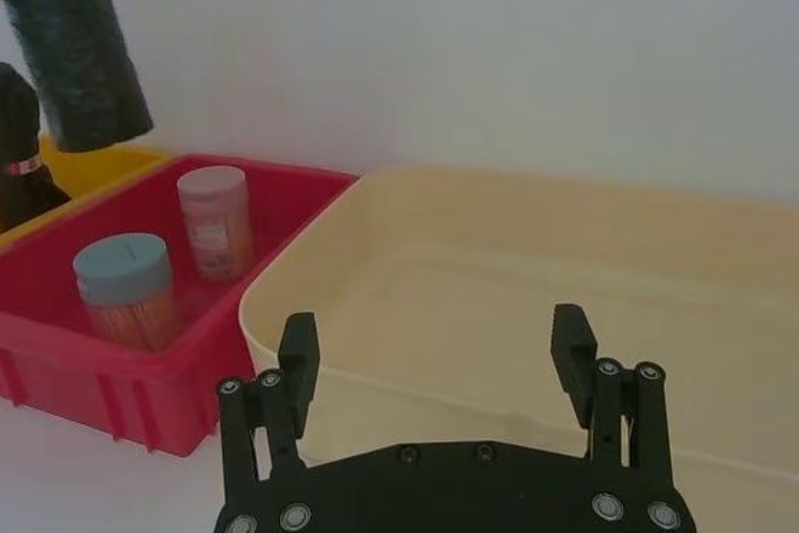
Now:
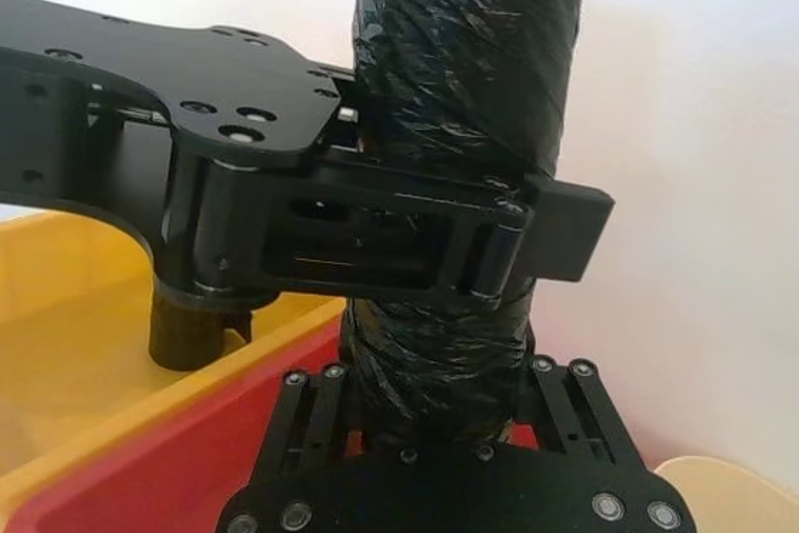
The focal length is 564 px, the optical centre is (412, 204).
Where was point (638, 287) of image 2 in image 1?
[325, 79]
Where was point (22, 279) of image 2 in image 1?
out of view
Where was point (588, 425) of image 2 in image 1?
on the gripper
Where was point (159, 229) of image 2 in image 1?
on the gripper
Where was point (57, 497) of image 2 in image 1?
out of view
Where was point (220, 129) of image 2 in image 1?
on the gripper
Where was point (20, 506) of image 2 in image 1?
out of view
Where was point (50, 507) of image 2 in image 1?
out of view
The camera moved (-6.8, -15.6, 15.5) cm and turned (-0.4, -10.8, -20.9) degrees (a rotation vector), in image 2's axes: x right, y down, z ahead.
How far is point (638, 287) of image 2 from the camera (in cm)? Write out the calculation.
In image 1: (325, 79)
Lens distortion: small
Corrected for the turn = (325, 79) rotated by (0.4, 10.8, 20.9) degrees = (480, 72)
Disparity in y = 72 - 287 = -215 px
Pixels from centre = 72 - 204 = -132 px
Depth = (focal length * move down - pixels from centre * move ahead) / disparity = (564 * (-15.6) - (-132) * 15.5) / (-215) = (-8798.4 - (-2046)) / (-215) = -6752.4 / (-215) = 31.4 cm
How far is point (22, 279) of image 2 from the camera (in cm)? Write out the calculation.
In image 1: out of view, so can't triangulate
Depth by eye: about 34.3 cm
